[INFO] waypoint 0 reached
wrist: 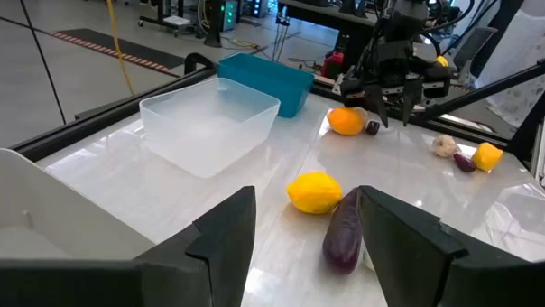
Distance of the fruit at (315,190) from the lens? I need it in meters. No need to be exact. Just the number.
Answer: 0.3
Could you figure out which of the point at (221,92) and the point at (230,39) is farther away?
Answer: point at (230,39)
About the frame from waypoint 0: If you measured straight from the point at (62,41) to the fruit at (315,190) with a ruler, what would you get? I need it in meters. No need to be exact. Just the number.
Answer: 3.7
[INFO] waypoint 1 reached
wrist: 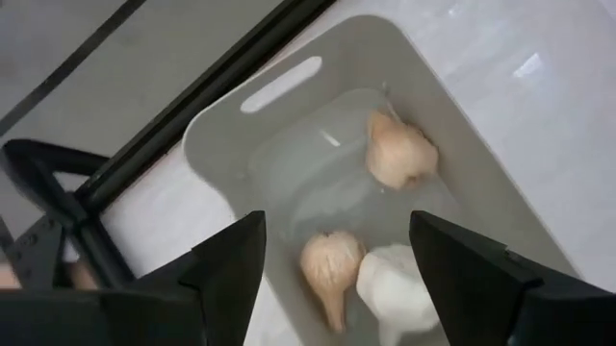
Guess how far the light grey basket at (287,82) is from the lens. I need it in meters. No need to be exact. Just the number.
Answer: 0.2
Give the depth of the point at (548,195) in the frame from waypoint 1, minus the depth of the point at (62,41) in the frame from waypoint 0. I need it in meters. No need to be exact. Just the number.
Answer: -2.9
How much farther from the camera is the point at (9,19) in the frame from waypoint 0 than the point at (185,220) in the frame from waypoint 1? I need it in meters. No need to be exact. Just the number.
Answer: 3.0
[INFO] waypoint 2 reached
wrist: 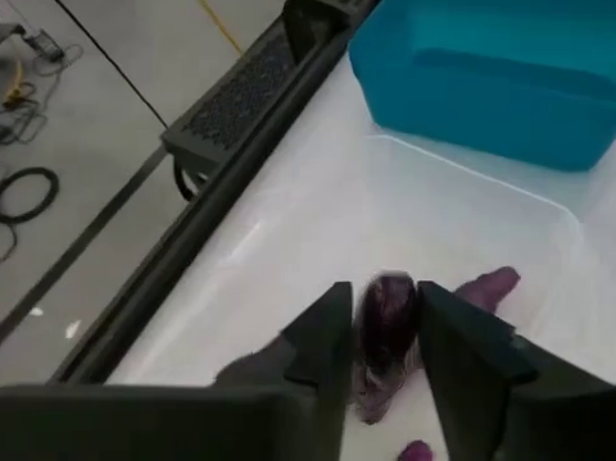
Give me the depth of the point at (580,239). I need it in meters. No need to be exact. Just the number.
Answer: 0.2
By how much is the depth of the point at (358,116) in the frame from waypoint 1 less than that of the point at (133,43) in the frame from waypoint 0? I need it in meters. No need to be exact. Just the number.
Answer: 3.2
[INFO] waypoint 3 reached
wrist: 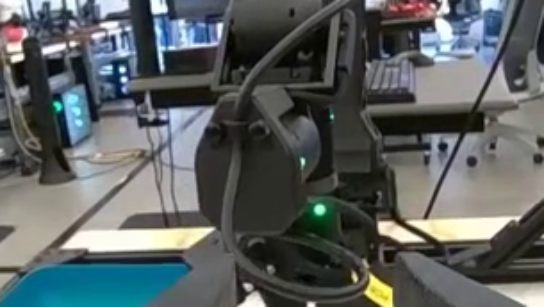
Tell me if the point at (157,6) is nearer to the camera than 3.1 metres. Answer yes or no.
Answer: yes
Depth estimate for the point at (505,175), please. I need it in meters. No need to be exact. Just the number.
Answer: 3.3
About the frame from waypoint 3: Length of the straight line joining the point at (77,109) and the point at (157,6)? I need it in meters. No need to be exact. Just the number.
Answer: 3.6
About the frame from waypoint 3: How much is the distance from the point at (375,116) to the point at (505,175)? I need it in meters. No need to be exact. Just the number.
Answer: 2.4
